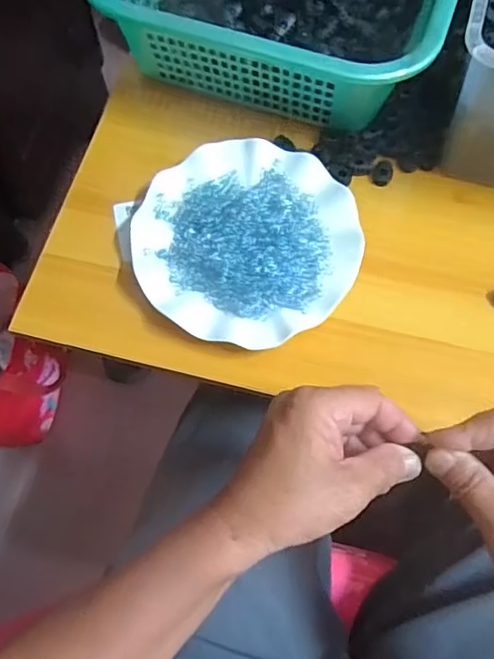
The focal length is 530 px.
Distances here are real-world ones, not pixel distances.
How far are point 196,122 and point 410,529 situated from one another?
0.464 m

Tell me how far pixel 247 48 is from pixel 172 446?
353 millimetres

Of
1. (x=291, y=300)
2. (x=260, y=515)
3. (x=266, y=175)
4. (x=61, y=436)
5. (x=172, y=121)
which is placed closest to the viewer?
(x=260, y=515)

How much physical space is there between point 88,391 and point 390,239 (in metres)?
0.609

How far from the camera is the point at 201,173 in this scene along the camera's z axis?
1.527ft

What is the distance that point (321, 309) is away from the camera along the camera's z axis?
41.2 centimetres

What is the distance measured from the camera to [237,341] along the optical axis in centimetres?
40.3

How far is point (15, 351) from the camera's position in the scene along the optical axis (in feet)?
2.323

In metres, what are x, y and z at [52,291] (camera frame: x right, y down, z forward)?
(-0.166, -0.033, 0.451)

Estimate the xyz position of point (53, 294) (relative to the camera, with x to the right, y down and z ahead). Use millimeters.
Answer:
(-165, -30, 450)

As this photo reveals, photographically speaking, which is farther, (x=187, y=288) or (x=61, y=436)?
(x=61, y=436)

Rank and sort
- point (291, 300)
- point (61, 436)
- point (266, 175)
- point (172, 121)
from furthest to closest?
point (61, 436) > point (172, 121) > point (266, 175) > point (291, 300)

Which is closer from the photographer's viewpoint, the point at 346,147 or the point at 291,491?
the point at 291,491

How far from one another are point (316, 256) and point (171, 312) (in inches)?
4.87

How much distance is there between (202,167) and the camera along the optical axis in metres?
0.466

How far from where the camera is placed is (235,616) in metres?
0.414

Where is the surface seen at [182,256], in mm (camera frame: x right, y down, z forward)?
(-52, -59, 431)

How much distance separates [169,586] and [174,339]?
0.204 metres

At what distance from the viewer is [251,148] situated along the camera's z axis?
0.468 m

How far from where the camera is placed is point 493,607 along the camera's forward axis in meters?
0.422

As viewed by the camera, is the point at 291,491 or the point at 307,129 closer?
the point at 291,491

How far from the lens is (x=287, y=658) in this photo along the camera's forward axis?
412 millimetres

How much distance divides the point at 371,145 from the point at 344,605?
0.438m
